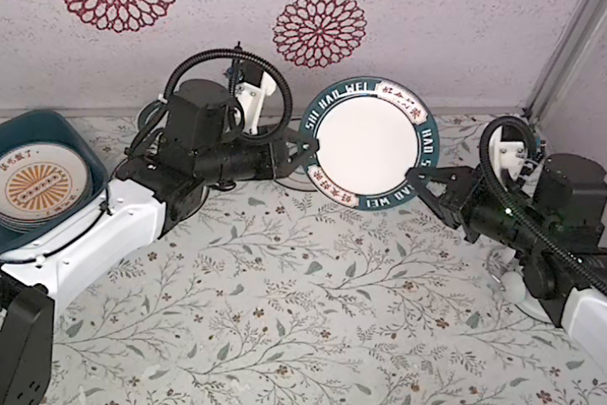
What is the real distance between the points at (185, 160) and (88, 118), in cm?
60.0
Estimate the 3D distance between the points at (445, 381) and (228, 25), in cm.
68.9
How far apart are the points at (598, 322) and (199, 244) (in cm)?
61.9
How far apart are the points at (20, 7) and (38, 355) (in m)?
0.764
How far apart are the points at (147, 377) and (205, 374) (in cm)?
8.4
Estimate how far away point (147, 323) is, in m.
0.960
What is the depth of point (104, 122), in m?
1.235
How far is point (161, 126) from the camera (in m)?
0.691
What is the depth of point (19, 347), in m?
0.482
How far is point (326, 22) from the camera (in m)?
1.144
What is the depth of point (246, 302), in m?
0.981
